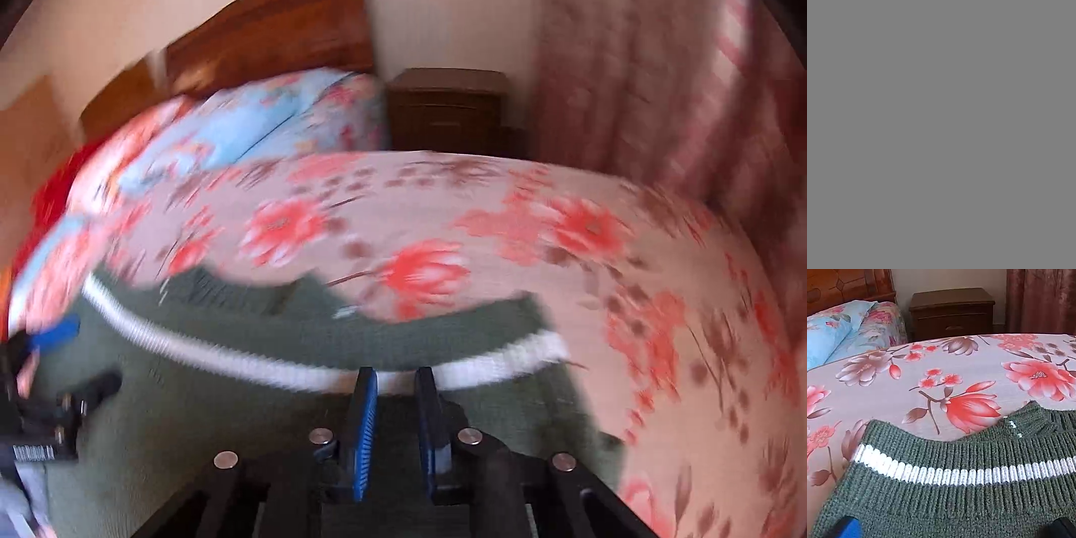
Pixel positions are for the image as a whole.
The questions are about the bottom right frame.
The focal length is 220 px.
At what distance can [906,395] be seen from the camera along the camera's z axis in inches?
8.77

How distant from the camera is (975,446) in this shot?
149mm

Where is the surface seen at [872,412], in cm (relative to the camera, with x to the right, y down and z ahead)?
(-6.7, 0.7, 21.1)

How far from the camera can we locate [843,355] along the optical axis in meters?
0.798

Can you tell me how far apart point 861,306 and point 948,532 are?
126.5cm

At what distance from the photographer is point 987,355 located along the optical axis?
265mm

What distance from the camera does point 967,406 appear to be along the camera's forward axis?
7.93 inches

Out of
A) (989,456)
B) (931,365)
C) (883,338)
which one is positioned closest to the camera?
(989,456)

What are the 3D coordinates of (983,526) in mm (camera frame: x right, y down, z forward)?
(23, 68, 109)

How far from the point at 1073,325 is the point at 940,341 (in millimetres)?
667

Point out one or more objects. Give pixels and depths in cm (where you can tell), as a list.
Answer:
- floral bed [921,381]: 23.8 cm
- folded blue quilt [812,352]: 68.9 cm
- headboard [812,279]

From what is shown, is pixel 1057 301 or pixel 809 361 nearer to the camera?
pixel 809 361

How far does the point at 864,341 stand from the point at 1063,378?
2.691 feet

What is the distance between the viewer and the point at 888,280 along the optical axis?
1.272m

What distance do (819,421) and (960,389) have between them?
0.151 meters

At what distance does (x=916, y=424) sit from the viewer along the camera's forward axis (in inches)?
7.54

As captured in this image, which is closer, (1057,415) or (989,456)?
(989,456)

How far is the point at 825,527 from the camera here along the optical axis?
4.01 inches
